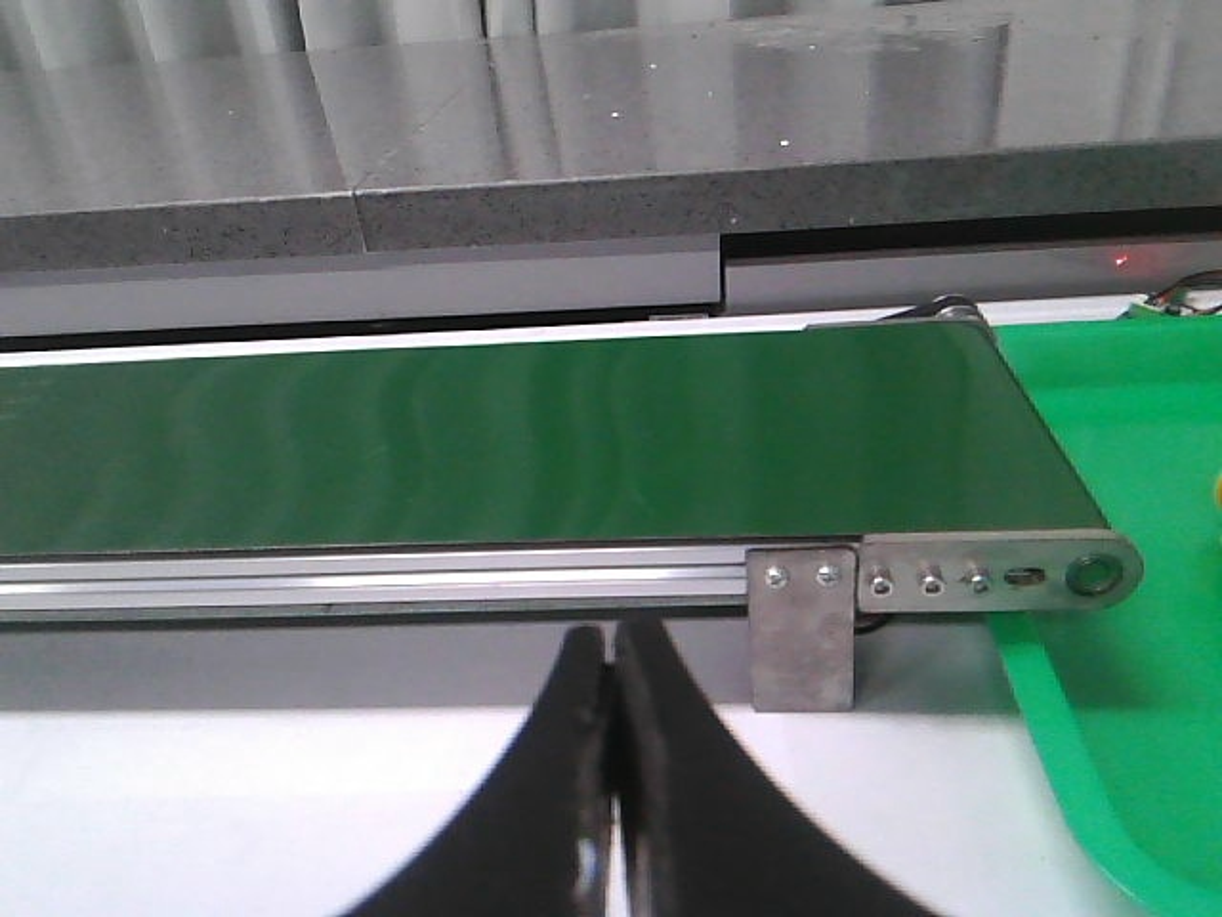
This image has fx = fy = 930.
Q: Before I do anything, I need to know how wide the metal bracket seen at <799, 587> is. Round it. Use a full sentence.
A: The true width of the metal bracket seen at <799, 587> is 0.03 m.
